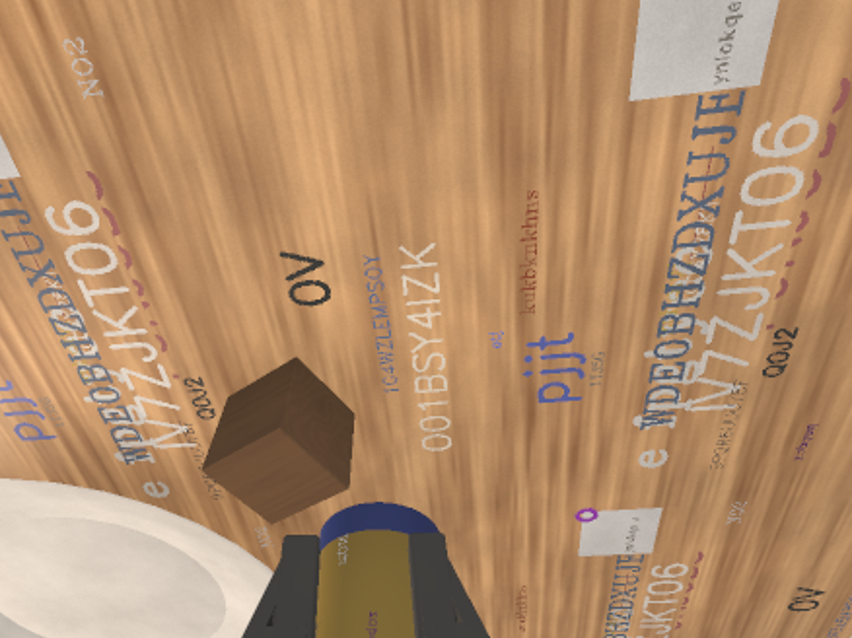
[request] my fingertips and the plate @ (55, 596), less than 16 centimetres apart? Answer yes or no.
[reply] No
[request] In which direction and by how much should the end effector translate sideways to align with the block @ (283, 444), in cm?
[reply] 2.9 centimetres to the left
[request] how far do I still have to push forward to be even with the block @ (283, 444)
Measure in cm.
[reply] ~6.2 centimetres
